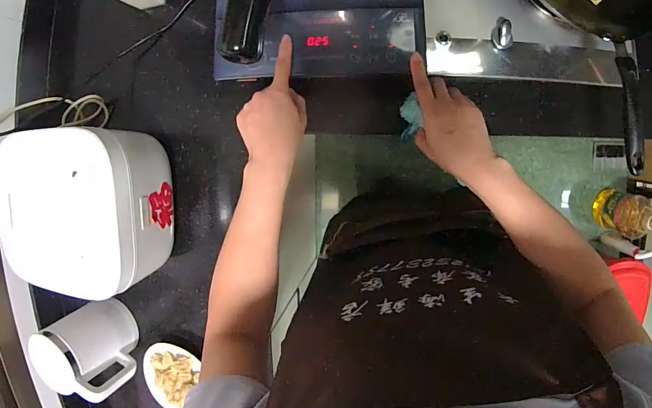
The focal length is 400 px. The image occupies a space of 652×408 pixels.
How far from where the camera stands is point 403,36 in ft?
1.62

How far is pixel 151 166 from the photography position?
2.047 feet

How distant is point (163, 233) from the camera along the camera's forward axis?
0.66 meters

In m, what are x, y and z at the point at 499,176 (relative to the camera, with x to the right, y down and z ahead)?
(0.194, -0.027, 0.413)

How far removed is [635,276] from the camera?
1.08 metres

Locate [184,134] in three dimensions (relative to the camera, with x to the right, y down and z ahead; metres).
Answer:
(-0.270, -0.128, 0.712)

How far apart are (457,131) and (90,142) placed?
0.50m

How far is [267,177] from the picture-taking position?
45.1 centimetres

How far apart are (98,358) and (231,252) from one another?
49.1 cm

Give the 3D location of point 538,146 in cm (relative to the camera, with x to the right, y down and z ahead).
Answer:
(82.4, -20.3, 136.7)

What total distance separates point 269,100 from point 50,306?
0.73m

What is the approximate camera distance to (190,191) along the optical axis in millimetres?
724

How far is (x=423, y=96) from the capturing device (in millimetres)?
468

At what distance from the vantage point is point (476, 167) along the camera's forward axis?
42.1cm

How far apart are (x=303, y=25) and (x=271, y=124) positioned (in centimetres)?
16.3

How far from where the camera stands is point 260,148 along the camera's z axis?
0.46 metres
